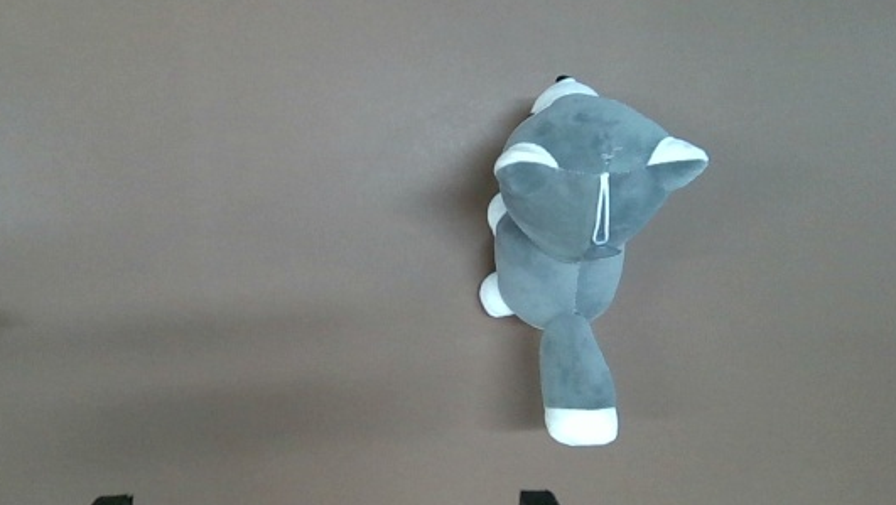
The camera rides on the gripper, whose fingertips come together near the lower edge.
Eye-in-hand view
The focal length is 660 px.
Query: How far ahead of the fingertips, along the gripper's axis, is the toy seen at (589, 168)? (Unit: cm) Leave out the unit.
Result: 27.0
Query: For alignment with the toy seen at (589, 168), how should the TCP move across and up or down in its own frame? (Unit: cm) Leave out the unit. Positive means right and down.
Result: [15.5, -9.1]
